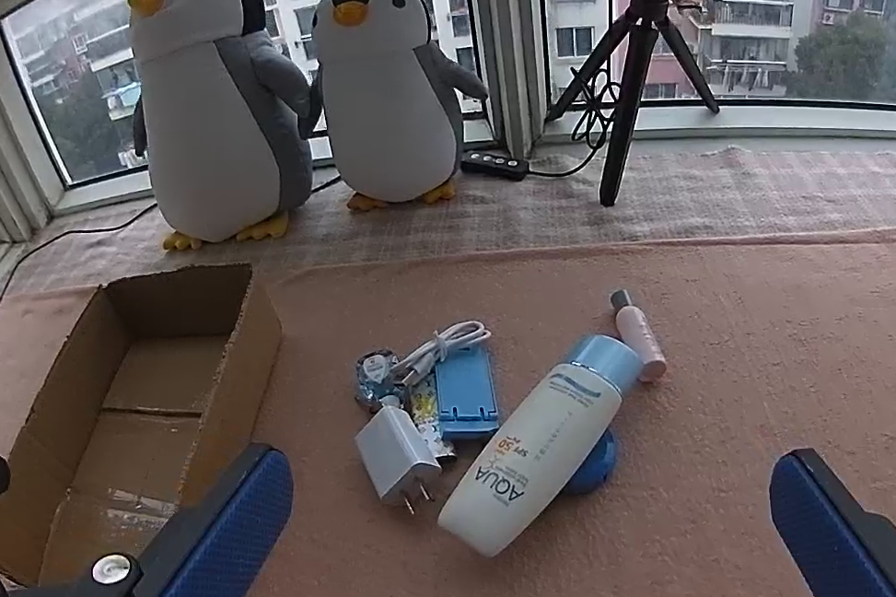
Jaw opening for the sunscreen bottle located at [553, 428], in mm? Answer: approx. 46 millimeters
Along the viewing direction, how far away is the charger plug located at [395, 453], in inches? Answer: approx. 11.7 inches
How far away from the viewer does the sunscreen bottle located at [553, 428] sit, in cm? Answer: approx. 28.7 centimeters
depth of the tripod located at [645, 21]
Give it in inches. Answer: approx. 17.4 inches
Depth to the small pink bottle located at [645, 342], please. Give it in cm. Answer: approx. 35.5 centimeters
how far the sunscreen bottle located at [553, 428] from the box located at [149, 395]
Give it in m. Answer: approx. 0.317 meters
